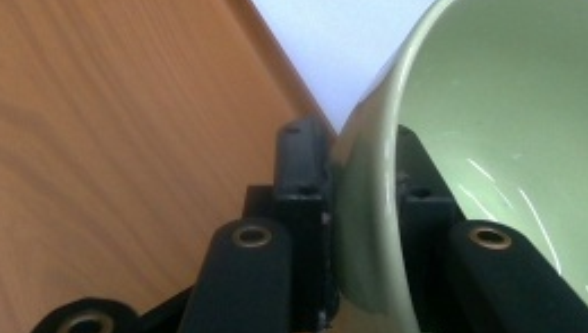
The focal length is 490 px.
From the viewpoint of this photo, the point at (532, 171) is 176 millimeters away.
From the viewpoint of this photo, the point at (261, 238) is 74 millimeters away.
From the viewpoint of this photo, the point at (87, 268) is 179 millimeters away.
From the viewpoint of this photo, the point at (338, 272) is 87 millimeters away.
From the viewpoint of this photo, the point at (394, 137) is 80 millimeters away.
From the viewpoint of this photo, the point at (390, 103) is 82 millimeters away.
